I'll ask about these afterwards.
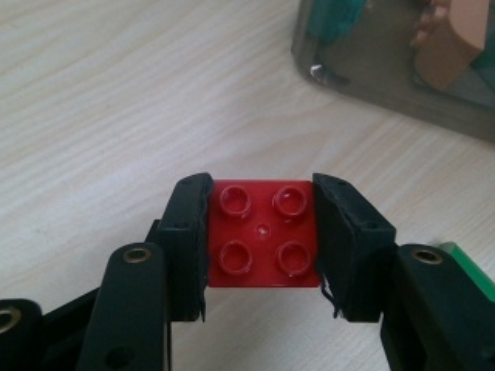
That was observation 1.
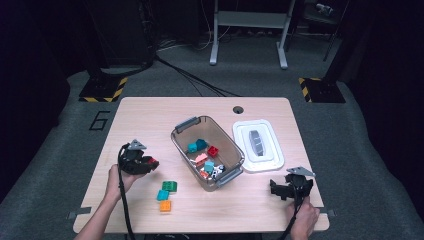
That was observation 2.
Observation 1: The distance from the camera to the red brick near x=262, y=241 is 10 centimeters.
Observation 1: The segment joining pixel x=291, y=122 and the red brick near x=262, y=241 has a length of 10 centimeters.
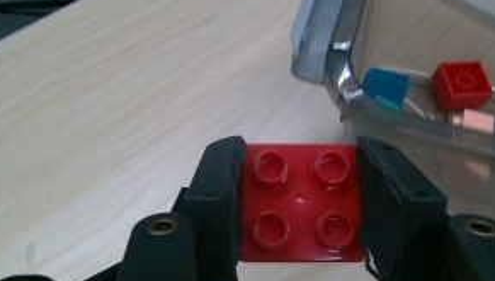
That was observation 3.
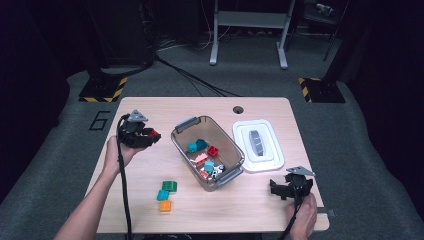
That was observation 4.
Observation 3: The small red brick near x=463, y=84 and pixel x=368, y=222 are 24 centimeters apart.
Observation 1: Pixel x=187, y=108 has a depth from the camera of 18 centimeters.
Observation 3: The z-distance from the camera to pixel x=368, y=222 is 9 centimeters.
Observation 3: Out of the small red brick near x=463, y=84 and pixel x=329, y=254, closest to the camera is pixel x=329, y=254.
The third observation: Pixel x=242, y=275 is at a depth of 24 centimeters.
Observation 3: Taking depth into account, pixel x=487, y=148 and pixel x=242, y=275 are 17 centimeters apart.
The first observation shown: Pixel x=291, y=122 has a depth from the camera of 18 centimeters.
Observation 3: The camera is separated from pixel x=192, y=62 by 34 centimeters.
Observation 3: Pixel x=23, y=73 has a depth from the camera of 35 centimeters.
